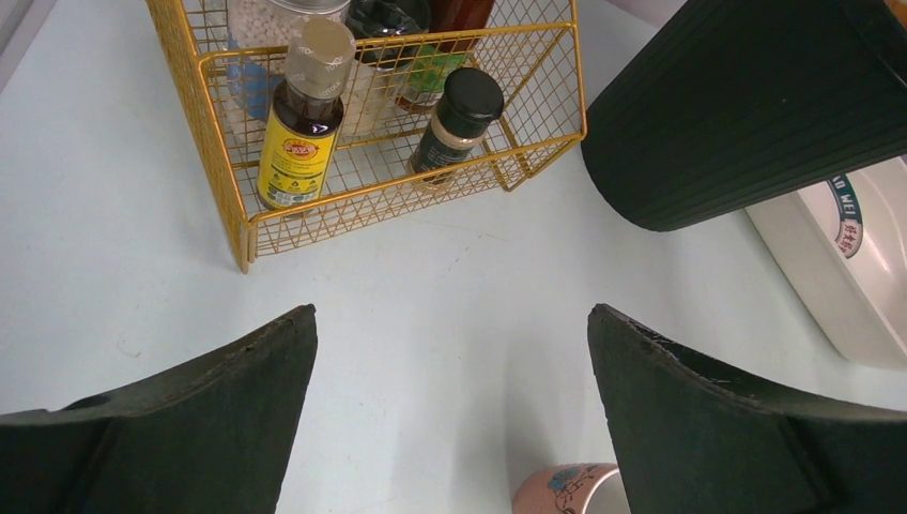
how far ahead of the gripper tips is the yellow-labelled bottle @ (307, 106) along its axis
4.9 inches
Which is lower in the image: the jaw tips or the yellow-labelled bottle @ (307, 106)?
the jaw tips
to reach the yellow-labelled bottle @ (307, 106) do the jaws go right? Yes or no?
no
